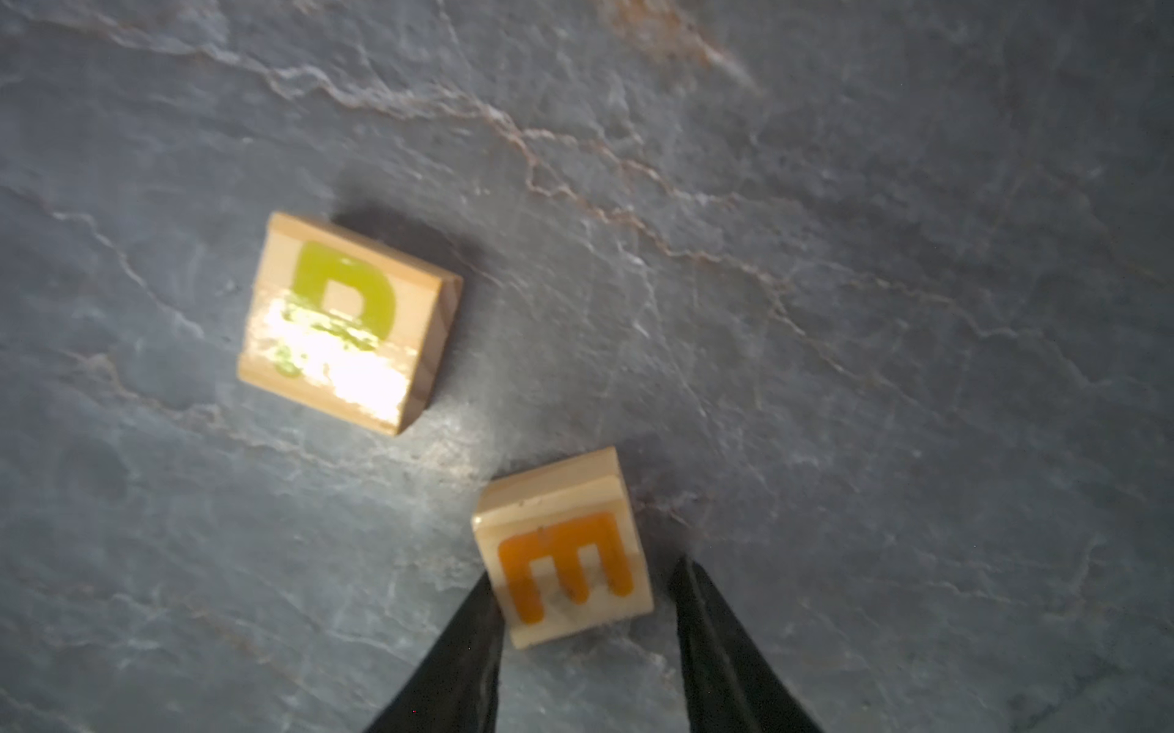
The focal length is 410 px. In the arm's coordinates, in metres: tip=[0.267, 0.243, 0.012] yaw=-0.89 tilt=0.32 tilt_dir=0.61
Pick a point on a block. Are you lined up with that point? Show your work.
Block: at (556, 536)
Where the gripper would land: (590, 593)
Error right in the image ≈ -0.007 m
Error up in the image ≈ 0.020 m
Image right, in the arm's axes = (cos(yaw), sin(yaw)) = (cos(-0.89), sin(-0.89)) = (0.629, -0.777)
Image up, in the arm's axes = (-sin(yaw), cos(yaw)) = (0.777, 0.629)
Move = error right × image right + error up × image up = -0.007 × (0.629, -0.777) + 0.020 × (0.777, 0.629) = (0.011, 0.018) m
New position = tip + move = (0.267, 0.243) + (0.011, 0.018) = (0.278, 0.261) m
Distance to move = √(0.011² + 0.018²) = 0.021 m
Lined up (within 0.02 m)? 0.021 ≥ 0.02, so no
